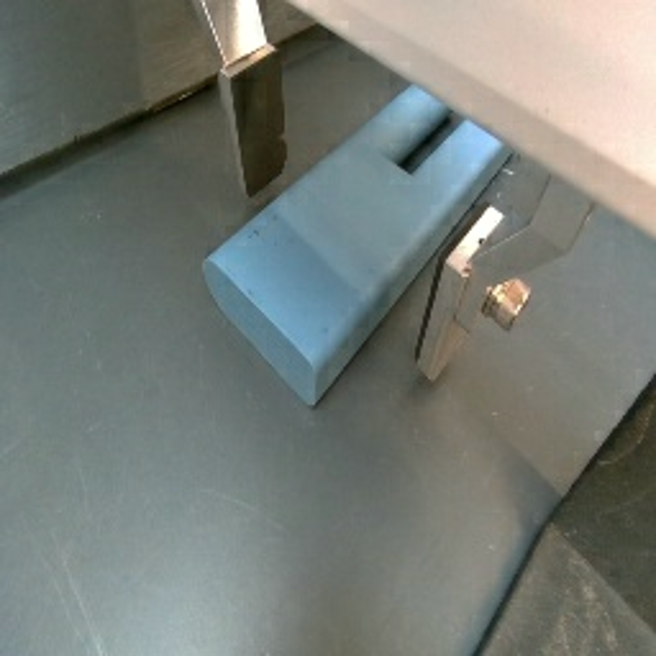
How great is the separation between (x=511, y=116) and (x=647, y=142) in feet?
0.059

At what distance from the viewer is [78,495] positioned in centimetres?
11.3

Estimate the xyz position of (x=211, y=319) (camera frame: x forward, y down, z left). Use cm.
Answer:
(14.3, -0.2, 3.9)

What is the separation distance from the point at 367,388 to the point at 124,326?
8.6 cm

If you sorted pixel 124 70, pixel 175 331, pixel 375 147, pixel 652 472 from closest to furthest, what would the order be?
pixel 652 472
pixel 175 331
pixel 375 147
pixel 124 70

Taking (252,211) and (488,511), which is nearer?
(488,511)

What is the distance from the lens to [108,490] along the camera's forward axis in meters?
0.114

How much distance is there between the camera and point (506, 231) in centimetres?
9.9

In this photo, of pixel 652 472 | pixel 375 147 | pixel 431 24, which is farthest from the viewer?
pixel 375 147

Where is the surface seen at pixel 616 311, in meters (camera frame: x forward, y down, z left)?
(0.154, -0.005, -0.115)

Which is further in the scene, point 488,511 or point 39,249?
point 39,249

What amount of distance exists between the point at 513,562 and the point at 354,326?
67 millimetres

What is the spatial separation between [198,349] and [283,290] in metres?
0.036

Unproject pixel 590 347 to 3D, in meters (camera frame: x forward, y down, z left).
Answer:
(0.145, 0.005, -0.099)

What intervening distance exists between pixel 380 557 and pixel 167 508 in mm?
60

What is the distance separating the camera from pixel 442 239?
0.155 meters

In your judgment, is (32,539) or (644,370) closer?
(32,539)

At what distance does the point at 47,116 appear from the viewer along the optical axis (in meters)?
0.170

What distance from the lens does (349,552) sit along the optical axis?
0.357ft

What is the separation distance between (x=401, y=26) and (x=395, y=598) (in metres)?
0.100

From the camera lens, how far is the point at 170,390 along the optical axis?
0.424 ft

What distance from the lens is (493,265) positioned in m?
0.104

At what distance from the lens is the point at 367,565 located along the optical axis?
10.8 centimetres
